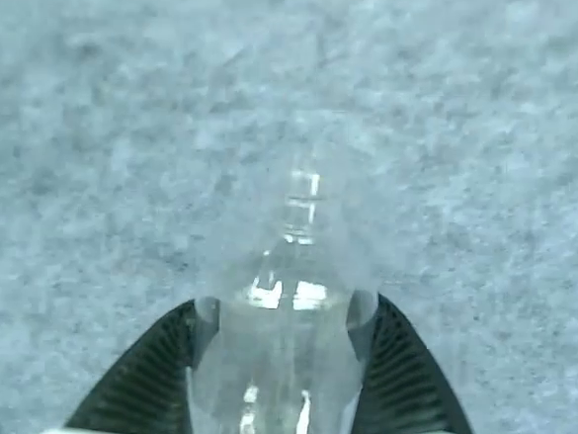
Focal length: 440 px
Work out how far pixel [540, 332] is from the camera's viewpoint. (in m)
0.134

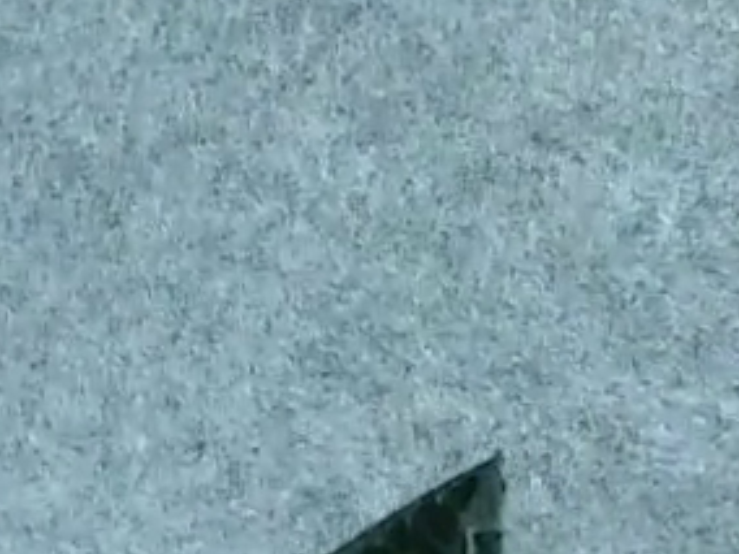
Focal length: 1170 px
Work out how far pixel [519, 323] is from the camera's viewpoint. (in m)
0.211

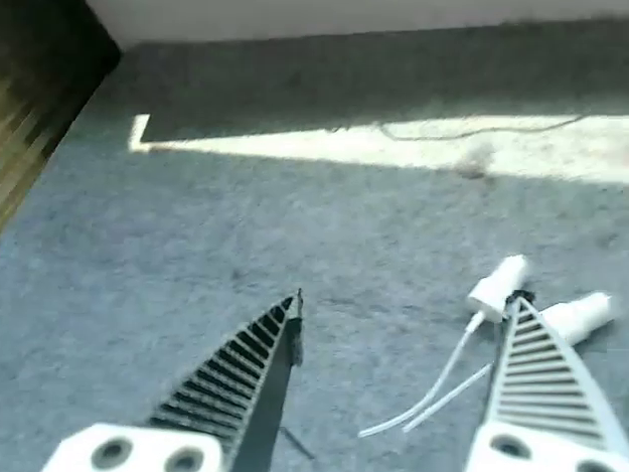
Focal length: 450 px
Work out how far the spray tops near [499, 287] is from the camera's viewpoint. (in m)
0.264

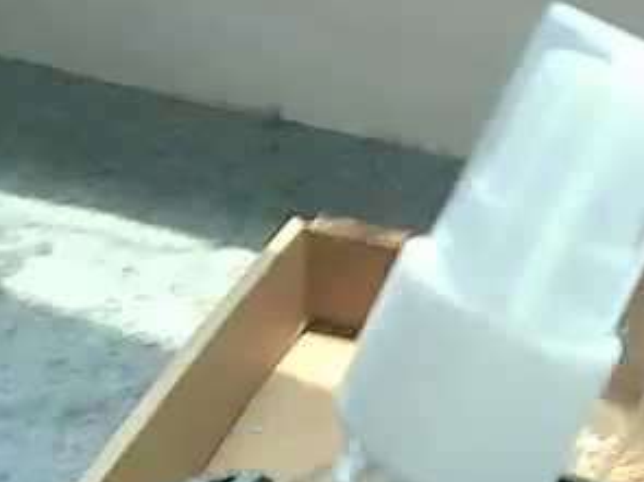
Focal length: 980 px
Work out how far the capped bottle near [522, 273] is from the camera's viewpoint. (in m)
0.077

